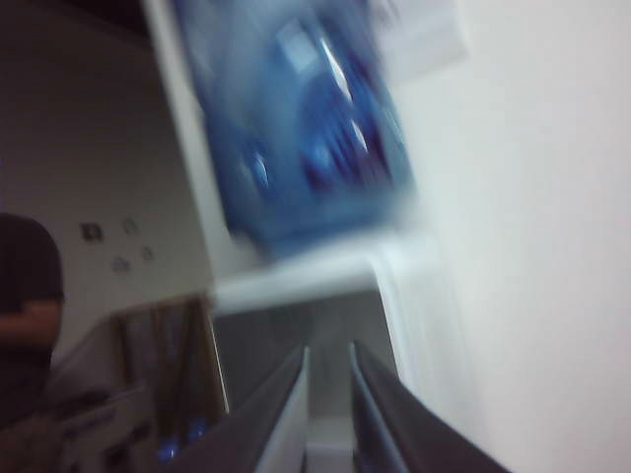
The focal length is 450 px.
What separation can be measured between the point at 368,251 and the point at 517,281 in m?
0.265

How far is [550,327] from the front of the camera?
0.601 metres

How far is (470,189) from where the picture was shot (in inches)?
23.91

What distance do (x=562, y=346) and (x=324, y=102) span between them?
17.49 inches

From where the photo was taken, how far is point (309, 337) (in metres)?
0.481

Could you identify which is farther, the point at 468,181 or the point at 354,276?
the point at 468,181

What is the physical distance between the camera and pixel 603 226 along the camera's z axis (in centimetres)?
55.3

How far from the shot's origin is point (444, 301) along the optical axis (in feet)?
2.047

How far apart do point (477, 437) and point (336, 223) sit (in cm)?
37.5

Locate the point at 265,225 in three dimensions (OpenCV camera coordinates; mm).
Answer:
(-74, -13, 593)

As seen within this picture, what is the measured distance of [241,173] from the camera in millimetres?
601

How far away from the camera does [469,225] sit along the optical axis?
61.4 centimetres

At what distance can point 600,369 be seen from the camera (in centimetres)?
58.0

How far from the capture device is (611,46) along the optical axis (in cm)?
52.2

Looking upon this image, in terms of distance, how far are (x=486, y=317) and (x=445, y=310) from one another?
6.1cm

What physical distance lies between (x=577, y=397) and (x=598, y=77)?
1.338ft

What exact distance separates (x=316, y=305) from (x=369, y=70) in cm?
30.3

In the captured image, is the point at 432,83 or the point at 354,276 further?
the point at 432,83

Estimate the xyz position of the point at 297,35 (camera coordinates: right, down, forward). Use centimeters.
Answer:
(-2.9, -24.2, 54.6)

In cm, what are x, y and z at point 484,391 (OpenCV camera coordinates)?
(23.2, 22.2, 64.0)
